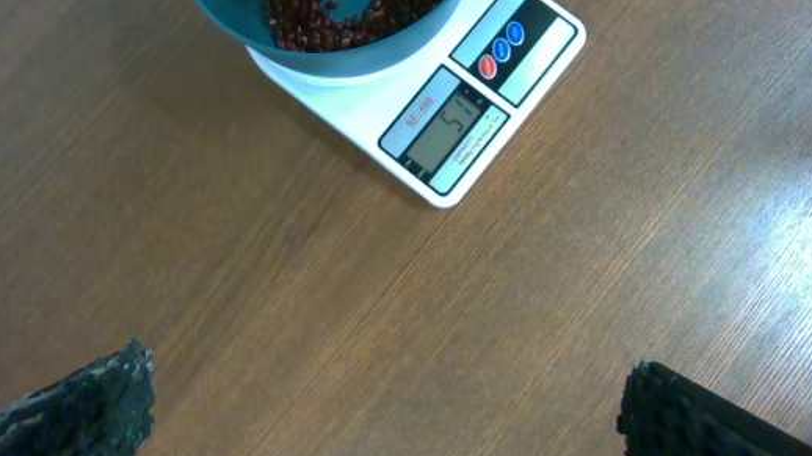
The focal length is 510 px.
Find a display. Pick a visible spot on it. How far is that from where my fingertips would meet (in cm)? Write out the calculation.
Where the fingertips would meet: at (391, 385), depth ~ 9.5 cm
Display: at (460, 115), depth ~ 32.2 cm
Ahead = object depth - fingertip depth = 32.2 - 9.5 = 22.7 cm
Right of the fingertips ~ 4.1 cm
Down from the fingertips ~ -9.0 cm
Distance = sqrt(ahead**2 + right**2 + down**2) = sqrt(22.7**2 + 4.1**2 + (-9.0)**2) = 24.8 cm
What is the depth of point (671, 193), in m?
0.31
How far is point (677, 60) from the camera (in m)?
0.33
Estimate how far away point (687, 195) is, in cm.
31.3
